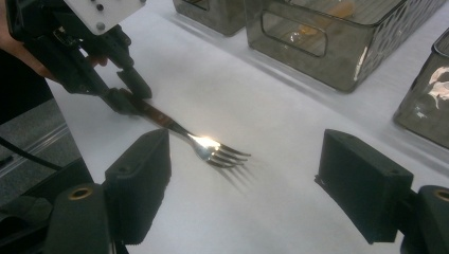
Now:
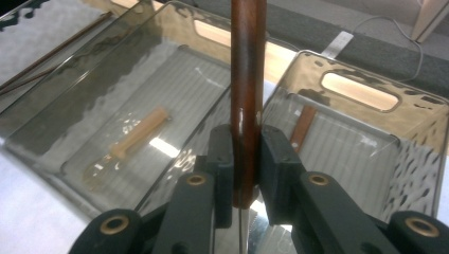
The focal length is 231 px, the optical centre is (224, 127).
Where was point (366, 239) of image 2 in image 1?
on the gripper
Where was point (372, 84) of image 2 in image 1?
out of view
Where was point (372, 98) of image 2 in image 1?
out of view
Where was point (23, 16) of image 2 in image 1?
out of view
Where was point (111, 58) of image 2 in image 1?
out of view
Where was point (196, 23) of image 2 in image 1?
out of view
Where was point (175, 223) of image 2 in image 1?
on the gripper
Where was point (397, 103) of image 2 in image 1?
out of view
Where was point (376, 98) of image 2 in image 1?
out of view
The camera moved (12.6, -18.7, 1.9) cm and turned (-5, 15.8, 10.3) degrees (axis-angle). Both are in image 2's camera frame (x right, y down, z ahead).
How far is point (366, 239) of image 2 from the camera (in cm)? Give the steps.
In image 1: it moves with the camera, so can't triangulate
Depth by eye: about 4.8 cm
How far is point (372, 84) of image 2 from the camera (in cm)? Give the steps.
In image 1: out of view, so can't triangulate
Depth by eye: about 24.5 cm
